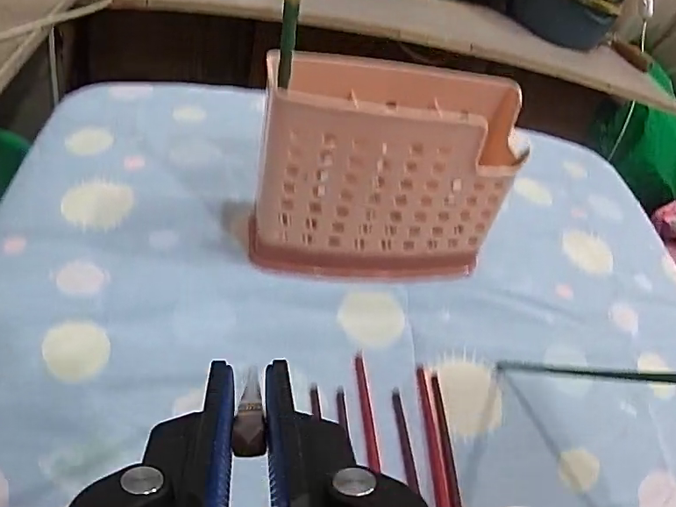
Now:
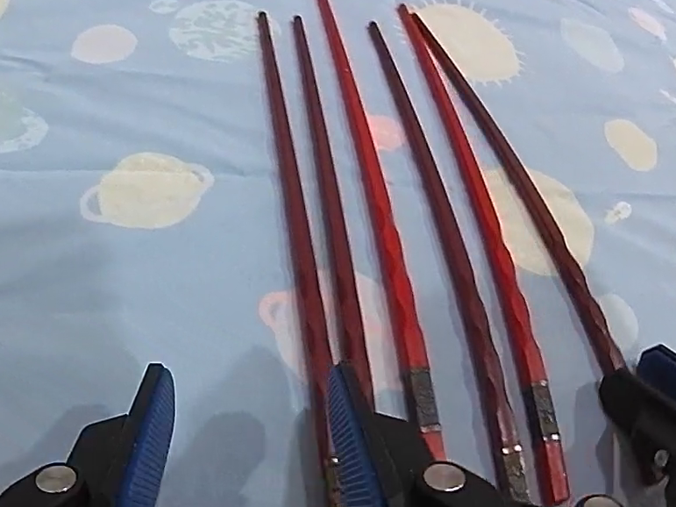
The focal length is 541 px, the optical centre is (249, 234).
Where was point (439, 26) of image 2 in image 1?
[446, 385]
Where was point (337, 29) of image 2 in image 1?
[369, 401]
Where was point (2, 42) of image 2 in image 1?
[111, 398]
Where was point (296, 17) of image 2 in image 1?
[340, 390]
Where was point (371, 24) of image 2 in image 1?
[395, 393]
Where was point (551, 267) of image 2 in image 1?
out of view
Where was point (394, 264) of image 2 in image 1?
out of view
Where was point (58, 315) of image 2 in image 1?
out of view
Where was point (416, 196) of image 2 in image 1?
out of view
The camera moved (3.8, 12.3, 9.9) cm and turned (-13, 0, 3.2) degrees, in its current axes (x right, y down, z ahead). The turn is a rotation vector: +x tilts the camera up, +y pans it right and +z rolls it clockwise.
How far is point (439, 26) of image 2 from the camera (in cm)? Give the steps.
Match in image 1: (446, 385)
Lens distortion: too large to triangulate
Depth ≈ 25.5 cm
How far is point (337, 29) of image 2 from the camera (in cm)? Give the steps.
Match in image 1: (369, 401)
Lens distortion: too large to triangulate
Depth ≈ 24.2 cm
